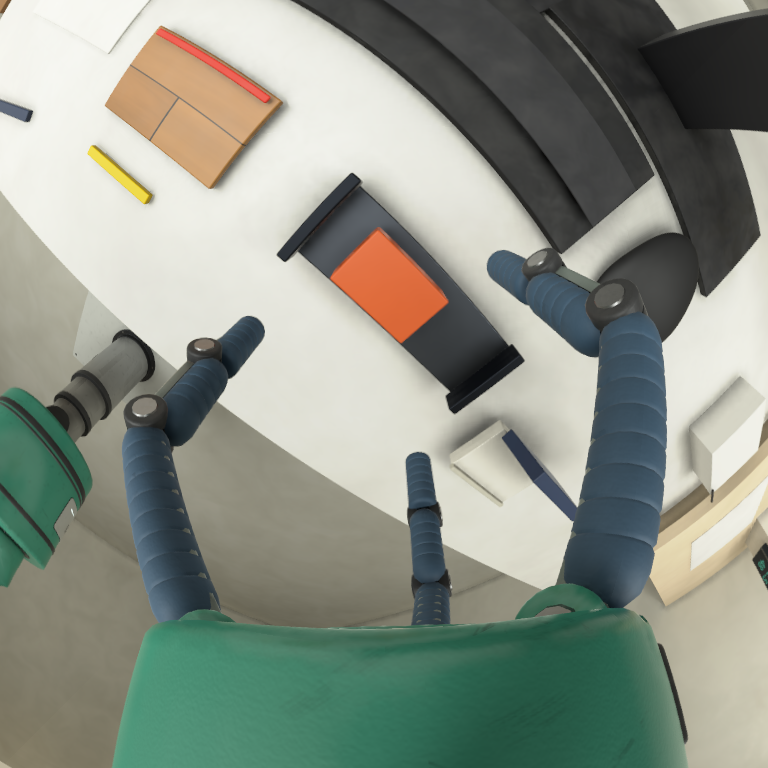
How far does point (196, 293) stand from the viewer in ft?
1.153

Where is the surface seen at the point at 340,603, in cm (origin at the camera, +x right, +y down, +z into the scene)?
(-41.1, 207.3, 263.7)

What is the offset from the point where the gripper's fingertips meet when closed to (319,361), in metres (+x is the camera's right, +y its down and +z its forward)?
(-0.083, -0.016, 0.238)

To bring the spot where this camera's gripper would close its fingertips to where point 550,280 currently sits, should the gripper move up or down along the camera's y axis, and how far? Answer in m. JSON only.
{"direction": "up", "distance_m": 0.020}

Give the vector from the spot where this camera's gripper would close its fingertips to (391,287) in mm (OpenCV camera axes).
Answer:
(4, -72, 111)

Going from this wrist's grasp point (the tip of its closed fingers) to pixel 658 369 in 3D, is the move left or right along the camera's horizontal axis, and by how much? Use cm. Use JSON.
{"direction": "right", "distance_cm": 5.1}

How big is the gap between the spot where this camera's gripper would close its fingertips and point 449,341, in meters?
0.206

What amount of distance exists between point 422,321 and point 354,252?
87mm

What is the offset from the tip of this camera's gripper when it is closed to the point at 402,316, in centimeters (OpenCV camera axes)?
(1.4, -4.9, 12.6)

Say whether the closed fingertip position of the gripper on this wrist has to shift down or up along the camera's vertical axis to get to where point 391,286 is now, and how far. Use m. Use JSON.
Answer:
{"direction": "up", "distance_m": 0.072}

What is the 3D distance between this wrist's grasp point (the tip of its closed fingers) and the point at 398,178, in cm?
23.2

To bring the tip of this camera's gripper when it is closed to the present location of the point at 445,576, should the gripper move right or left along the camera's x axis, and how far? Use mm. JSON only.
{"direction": "right", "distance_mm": 26}

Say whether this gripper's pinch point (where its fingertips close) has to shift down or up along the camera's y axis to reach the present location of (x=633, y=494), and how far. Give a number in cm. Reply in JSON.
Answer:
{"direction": "down", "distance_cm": 2.9}

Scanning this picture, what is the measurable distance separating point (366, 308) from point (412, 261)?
5.9cm

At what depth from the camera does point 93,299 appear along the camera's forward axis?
2.513 feet

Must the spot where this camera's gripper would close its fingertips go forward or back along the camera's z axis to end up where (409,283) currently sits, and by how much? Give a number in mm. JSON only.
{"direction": "forward", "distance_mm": 109}

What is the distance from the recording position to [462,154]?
0.274 m

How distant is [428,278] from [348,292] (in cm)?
7.2

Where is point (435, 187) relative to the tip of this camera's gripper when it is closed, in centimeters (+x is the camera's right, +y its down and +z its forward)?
(5.0, -18.9, 12.8)

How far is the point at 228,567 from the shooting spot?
2316 mm
